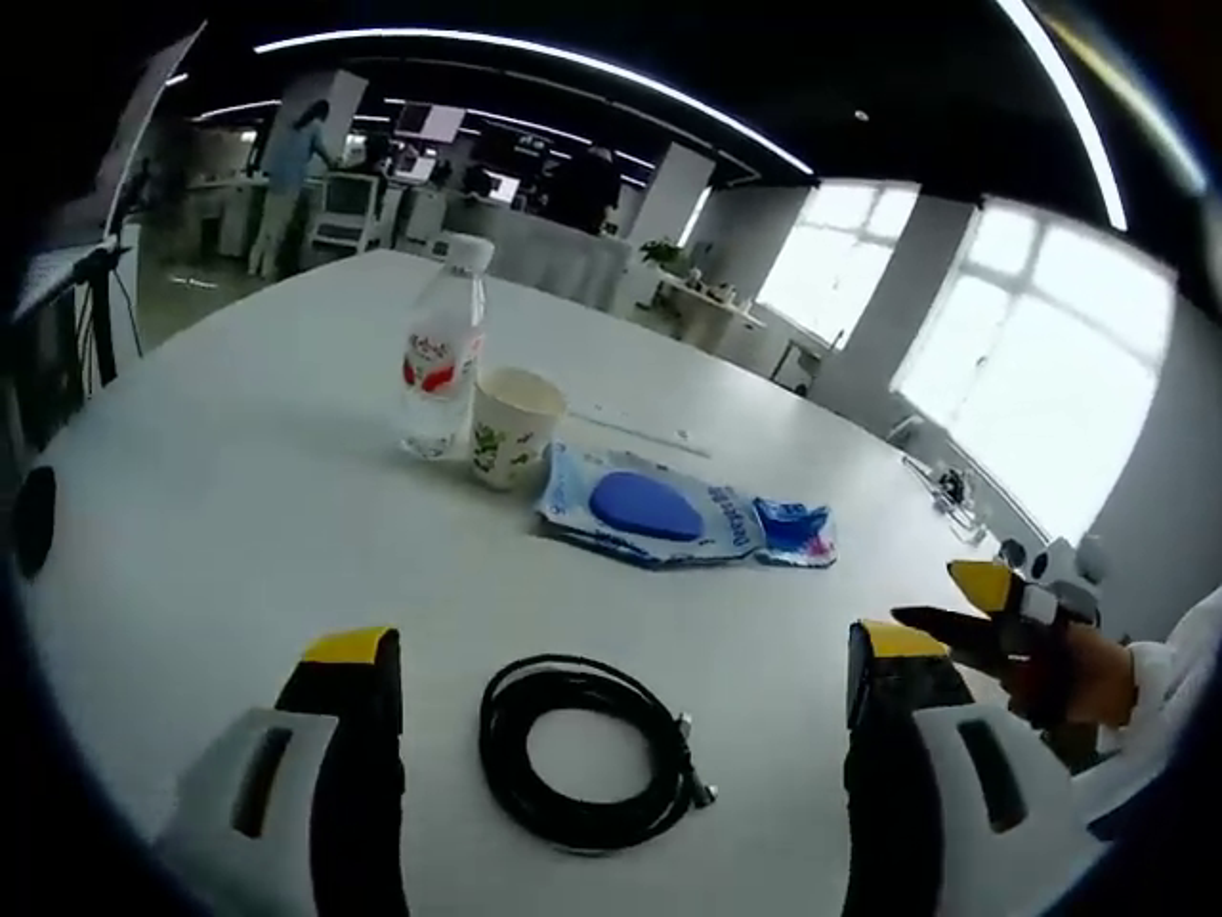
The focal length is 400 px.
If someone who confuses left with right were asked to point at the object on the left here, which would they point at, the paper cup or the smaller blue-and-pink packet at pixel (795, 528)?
The smaller blue-and-pink packet

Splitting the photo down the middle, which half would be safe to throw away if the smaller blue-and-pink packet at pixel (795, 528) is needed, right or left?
Left

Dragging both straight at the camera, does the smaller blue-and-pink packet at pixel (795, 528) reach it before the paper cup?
No

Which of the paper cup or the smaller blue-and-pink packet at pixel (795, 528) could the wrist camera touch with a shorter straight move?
The paper cup

